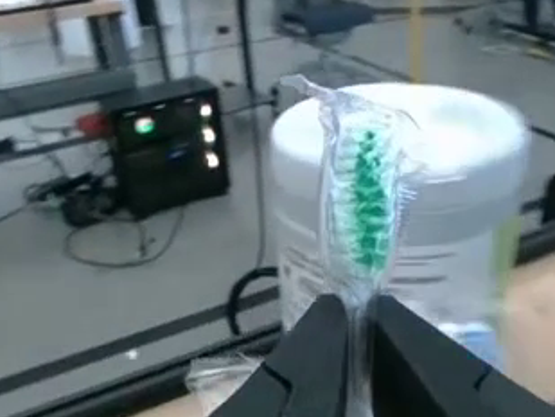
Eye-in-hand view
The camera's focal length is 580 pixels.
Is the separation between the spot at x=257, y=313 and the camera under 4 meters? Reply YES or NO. YES.
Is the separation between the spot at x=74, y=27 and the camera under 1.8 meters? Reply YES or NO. NO.
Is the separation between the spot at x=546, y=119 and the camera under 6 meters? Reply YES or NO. YES.
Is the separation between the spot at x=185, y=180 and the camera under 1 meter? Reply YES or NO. NO.
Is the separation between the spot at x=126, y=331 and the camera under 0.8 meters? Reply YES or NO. NO.
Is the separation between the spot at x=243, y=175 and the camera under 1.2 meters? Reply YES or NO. NO.
